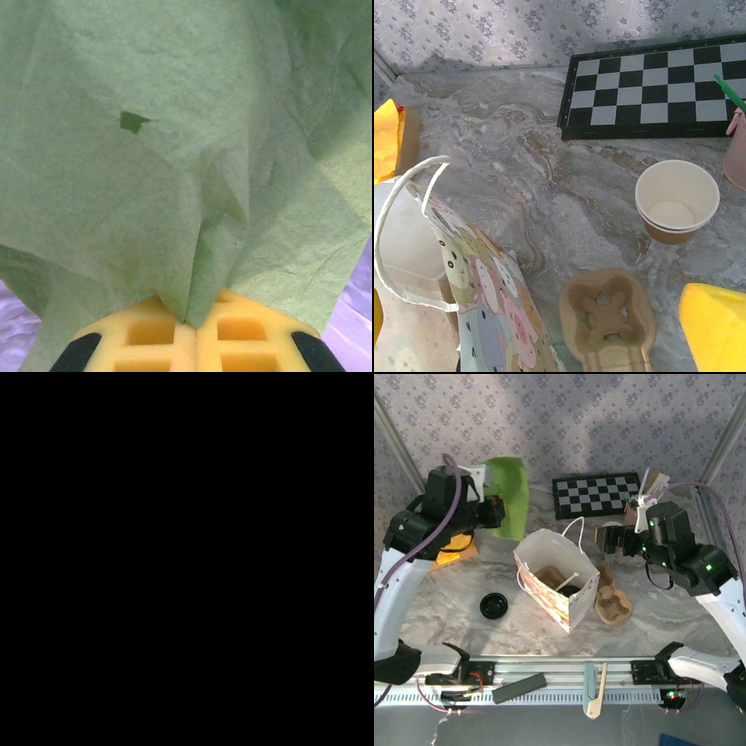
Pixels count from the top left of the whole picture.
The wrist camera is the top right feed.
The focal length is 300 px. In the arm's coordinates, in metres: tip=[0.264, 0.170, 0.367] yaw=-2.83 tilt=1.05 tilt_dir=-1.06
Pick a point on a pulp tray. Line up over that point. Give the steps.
Pulp tray: pixel (608, 314)
Where the gripper would land: (618, 356)
Offset right in the image ≈ -0.008 m
Offset up in the image ≈ 0.052 m
Image right, in the arm's axes = (cos(yaw), sin(yaw)) = (cos(-2.83), sin(-2.83)) = (-0.952, -0.307)
Image up, in the arm's axes = (-sin(yaw), cos(yaw)) = (0.307, -0.952)
Move = offset right · image right + offset up · image up = -0.008 · (-0.952, -0.307) + 0.052 · (0.307, -0.952) = (0.024, -0.047) m
Goal = tip + move = (0.264, 0.170) + (0.024, -0.047) = (0.288, 0.123) m
Length of the move = √(0.024² + (-0.047)²) = 0.053 m
Lined up before moving (within 0.02 m)? 0.053 ≥ 0.02, so no
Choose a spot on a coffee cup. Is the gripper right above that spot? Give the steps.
Coffee cup: pixel (676, 200)
Where the gripper would land: (618, 356)
Offset right in the image ≈ 0.109 m
Offset up in the image ≈ 0.189 m
Image right, in the arm's axes = (cos(yaw), sin(yaw)) = (cos(-2.83), sin(-2.83)) = (-0.952, -0.307)
Image up, in the arm's axes = (-sin(yaw), cos(yaw)) = (0.307, -0.952)
Move = offset right · image right + offset up · image up = 0.109 · (-0.952, -0.307) + 0.189 · (0.307, -0.952) = (-0.046, -0.213) m
Goal = tip + move = (0.264, 0.170) + (-0.046, -0.213) = (0.218, -0.043) m
Length of the move = √((-0.046)² + (-0.213)²) = 0.218 m
Lined up (within 0.02 m)? 0.218 ≥ 0.02, so no
